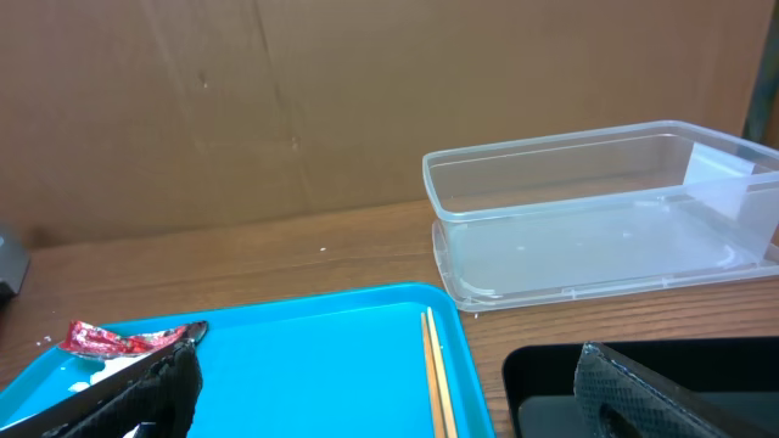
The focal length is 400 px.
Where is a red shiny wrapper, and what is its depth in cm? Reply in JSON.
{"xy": [90, 341], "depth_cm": 36.8}
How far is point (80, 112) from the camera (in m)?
0.58
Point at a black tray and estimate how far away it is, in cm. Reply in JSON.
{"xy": [726, 369], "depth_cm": 25.6}
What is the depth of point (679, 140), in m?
0.46
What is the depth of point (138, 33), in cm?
52.5
